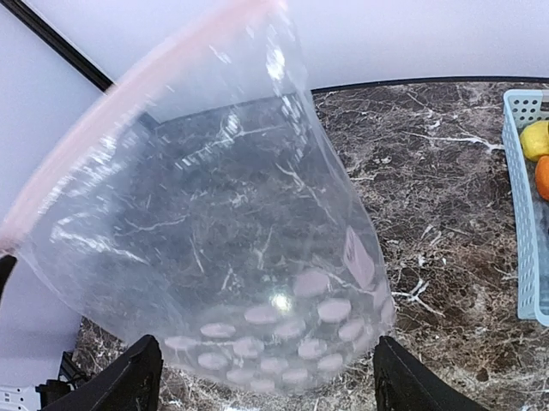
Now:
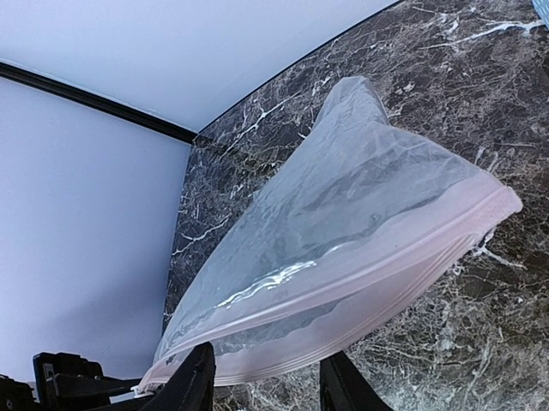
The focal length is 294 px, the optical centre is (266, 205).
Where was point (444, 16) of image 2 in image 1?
[431, 113]
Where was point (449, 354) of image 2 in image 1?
hidden
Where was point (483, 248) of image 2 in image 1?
[416, 297]
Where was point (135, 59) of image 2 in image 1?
[137, 35]
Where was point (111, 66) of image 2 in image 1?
[110, 32]
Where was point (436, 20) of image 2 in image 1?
[423, 113]
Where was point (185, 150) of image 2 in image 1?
[143, 135]
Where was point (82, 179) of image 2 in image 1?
[40, 135]
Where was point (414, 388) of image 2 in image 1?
[349, 392]
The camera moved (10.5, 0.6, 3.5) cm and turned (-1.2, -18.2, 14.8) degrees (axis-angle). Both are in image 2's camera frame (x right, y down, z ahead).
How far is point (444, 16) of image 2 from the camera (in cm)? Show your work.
Same point in image 1: (431, 113)
Lens distortion: too large to triangulate
Estimated depth ≈ 27.8 cm
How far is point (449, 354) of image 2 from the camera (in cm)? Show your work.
Same point in image 1: hidden, so can't triangulate
Estimated depth ≈ 20.3 cm
